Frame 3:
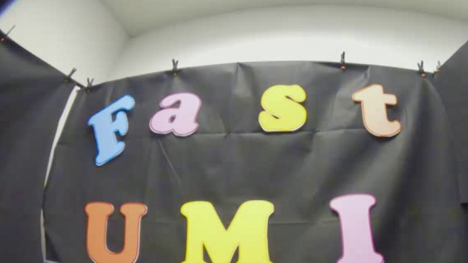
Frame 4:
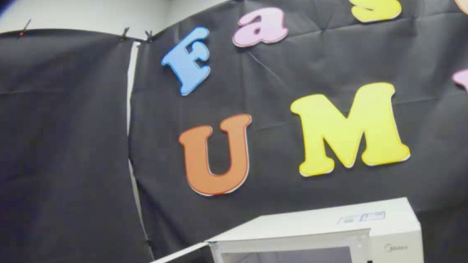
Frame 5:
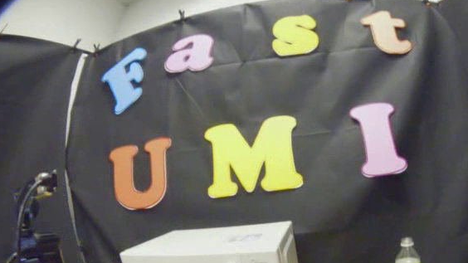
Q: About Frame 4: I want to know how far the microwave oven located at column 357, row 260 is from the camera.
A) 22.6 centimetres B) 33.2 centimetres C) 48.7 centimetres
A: B
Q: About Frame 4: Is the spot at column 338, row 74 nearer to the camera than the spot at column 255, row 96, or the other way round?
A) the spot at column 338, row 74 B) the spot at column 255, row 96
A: A
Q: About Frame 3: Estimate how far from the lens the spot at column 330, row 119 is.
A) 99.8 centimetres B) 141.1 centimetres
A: A
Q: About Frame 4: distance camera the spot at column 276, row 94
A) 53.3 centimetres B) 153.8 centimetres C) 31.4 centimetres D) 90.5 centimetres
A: D
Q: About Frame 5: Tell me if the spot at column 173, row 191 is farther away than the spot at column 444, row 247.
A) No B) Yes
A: B
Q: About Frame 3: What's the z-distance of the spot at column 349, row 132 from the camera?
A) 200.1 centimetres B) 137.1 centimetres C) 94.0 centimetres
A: C
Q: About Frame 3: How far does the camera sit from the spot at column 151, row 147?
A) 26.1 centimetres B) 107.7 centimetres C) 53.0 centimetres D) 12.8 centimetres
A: B
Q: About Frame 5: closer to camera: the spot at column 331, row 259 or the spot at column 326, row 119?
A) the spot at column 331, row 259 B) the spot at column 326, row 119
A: A
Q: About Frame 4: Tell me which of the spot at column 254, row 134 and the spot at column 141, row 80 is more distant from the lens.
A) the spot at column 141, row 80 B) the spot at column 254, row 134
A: A
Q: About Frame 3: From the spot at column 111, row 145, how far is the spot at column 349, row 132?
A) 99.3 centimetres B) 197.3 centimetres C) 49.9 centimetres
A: A
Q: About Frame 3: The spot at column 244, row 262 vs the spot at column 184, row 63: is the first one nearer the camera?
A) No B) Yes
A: B
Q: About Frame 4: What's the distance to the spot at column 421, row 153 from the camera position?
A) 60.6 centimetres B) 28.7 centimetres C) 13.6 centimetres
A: A
